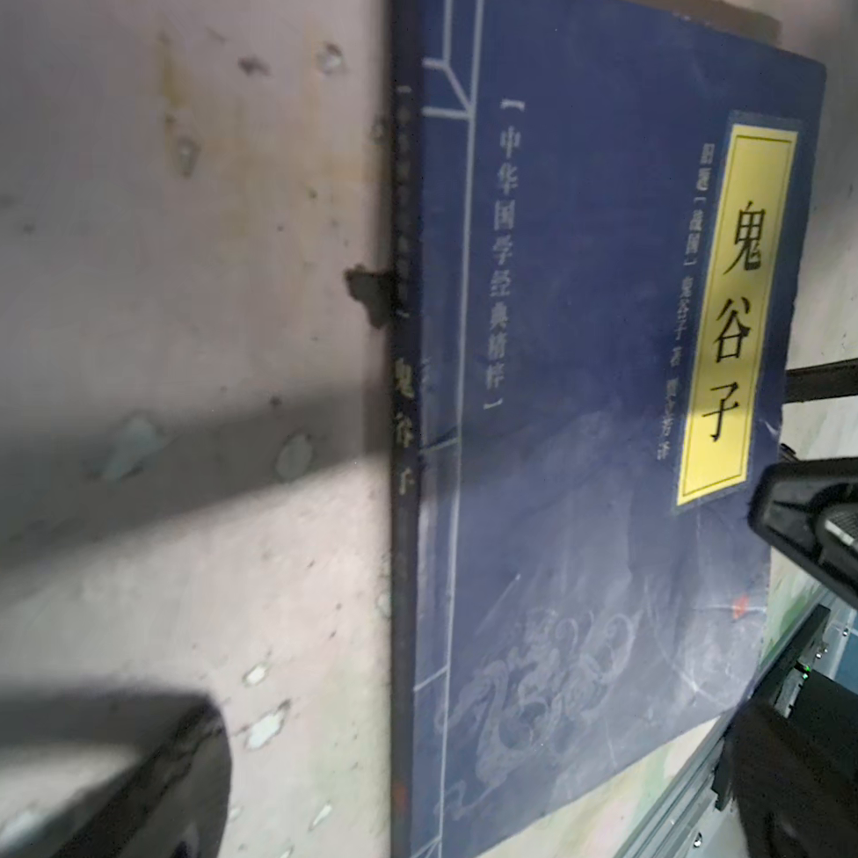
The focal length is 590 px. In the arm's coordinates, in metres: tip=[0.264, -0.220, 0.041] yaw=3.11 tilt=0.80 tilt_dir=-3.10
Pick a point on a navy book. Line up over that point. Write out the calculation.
Navy book: pixel (609, 134)
Where the gripper would land: (392, 632)
Gap right in the picture: about 0.049 m
Gap up in the picture: about 0.080 m
Picture right, in the arm's axes = (cos(yaw), sin(yaw)) = (cos(3.11), sin(3.11)) = (-1.000, 0.032)
Picture up, in the arm's axes = (-sin(yaw), cos(yaw)) = (-0.032, -1.000)
Move = gap right * picture right + gap up * picture up = 0.049 * (-1.000, 0.032) + 0.080 * (-0.032, -1.000) = (-0.052, -0.078) m
New position = tip + move = (0.264, -0.220) + (-0.052, -0.078) = (0.212, -0.298) m
Length of the move = sqrt((-0.052)^2 + (-0.078)^2) = 0.094 m
Lined up to begin with (within 0.02 m)? 0.094 >= 0.02, so no
